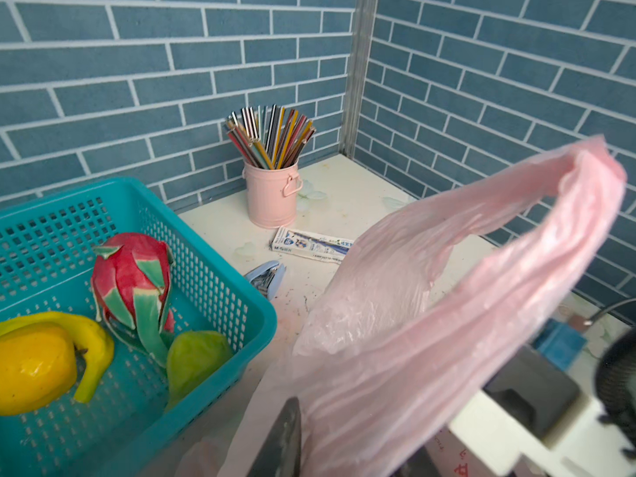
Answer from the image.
Q1. in the image, relative to the yellow fruit at (23,368), is the green fruit at (199,351) left or right?
A1. right

Q2. In terms of the image's left and right, which way does the dragon fruit at (132,271) go to reach the yellow fruit at (23,368)?
A2. left

Q3. Tell me whether the yellow fruit at (23,368) needs to go down or up in the image to reach the dragon fruit at (132,271).
A3. up

Q4. In the camera image, is the green fruit at (199,351) up or down from the dragon fruit at (132,271)?
A4. down

